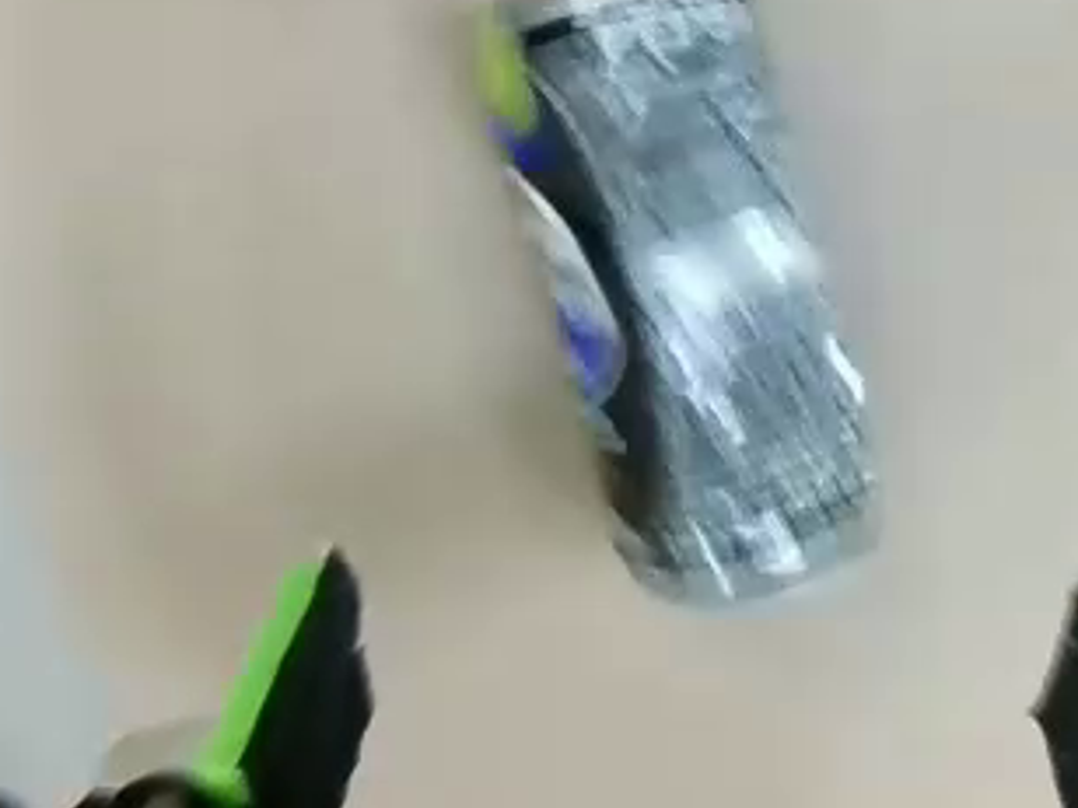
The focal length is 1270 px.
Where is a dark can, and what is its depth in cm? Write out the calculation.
Position in the image: (677, 267)
Endpoints: (559, 309), (808, 238)
Size in the image = √((808 − 559)² + (309 − 238)²) = 259 px
Actual size ≈ 4.8 cm
Depth = focal length × actual size ÷ size in the image = 1270 × 4.8 ÷ 259 = 23.5 cm
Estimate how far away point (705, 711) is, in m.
0.283
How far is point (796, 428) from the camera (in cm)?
22.9
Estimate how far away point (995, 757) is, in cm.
29.6
